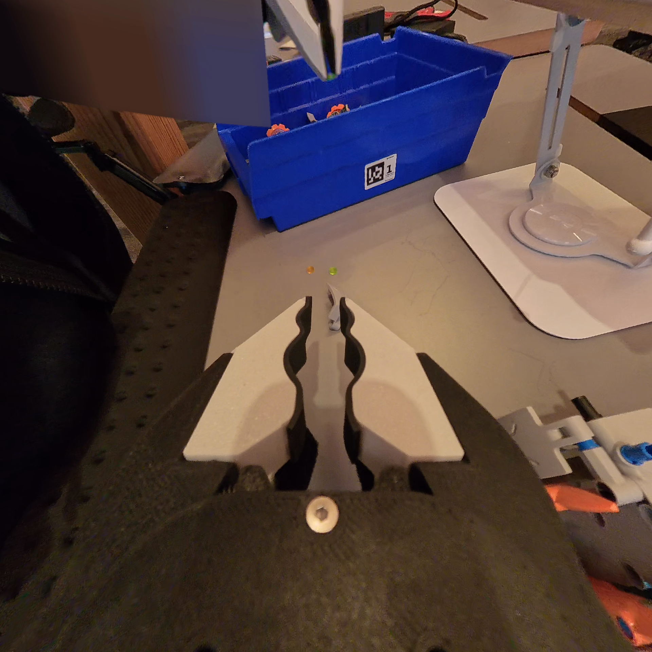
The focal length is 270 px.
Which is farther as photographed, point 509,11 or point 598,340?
point 509,11

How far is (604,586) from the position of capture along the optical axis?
0.098 m

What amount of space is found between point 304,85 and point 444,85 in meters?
0.219

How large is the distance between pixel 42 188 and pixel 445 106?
1.239ft

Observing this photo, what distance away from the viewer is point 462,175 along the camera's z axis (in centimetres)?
34.7

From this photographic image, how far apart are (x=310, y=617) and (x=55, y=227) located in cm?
32.8

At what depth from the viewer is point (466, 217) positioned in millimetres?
298

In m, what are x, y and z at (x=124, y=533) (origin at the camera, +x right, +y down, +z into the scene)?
(-0.037, 0.038, 0.050)

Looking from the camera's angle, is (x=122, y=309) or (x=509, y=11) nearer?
(x=122, y=309)

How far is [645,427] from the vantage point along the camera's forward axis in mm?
92

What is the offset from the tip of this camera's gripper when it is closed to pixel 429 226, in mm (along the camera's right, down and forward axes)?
(114, -95, 150)

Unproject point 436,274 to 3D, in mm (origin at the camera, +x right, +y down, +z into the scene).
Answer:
(106, -50, 264)

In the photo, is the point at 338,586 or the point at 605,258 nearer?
the point at 338,586

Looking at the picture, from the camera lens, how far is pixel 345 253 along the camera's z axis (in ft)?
0.969

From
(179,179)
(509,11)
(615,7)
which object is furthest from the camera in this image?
(509,11)

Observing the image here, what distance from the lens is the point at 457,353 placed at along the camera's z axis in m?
0.217

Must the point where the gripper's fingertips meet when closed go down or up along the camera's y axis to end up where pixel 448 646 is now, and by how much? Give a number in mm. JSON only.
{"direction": "down", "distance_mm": 58}

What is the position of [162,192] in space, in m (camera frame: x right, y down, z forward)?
(-0.251, -0.205, 0.420)

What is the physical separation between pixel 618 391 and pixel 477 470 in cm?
20.8

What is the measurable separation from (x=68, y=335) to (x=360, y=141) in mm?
303

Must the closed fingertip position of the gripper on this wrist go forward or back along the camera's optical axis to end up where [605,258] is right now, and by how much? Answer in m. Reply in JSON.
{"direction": "forward", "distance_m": 0.091}

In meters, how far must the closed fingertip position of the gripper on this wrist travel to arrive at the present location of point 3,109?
0.270

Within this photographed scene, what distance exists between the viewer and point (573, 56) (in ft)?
0.714

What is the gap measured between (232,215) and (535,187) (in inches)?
14.01

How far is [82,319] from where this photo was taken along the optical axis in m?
0.214

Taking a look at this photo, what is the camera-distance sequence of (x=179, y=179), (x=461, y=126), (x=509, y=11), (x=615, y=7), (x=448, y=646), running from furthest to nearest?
1. (x=509, y=11)
2. (x=179, y=179)
3. (x=461, y=126)
4. (x=615, y=7)
5. (x=448, y=646)

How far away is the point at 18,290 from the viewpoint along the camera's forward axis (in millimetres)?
173
